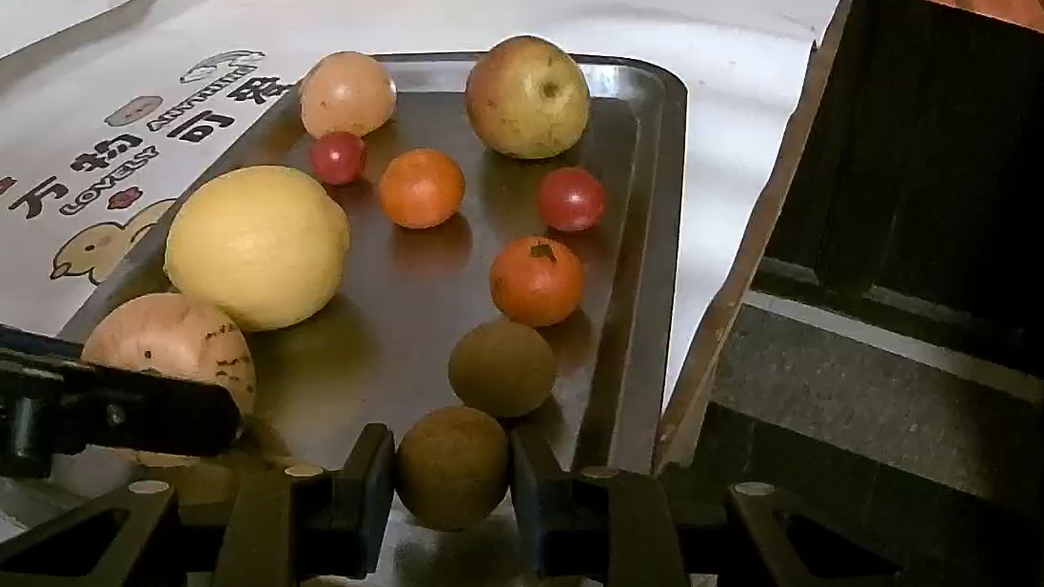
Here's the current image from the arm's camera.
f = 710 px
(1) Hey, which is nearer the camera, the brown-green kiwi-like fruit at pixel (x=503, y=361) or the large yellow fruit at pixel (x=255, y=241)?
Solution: The brown-green kiwi-like fruit.
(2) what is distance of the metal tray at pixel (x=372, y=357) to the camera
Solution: 231 mm.
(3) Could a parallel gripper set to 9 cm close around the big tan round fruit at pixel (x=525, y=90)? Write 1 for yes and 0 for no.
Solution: 1
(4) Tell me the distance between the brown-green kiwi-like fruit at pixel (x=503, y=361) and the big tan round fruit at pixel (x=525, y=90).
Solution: 135 mm.
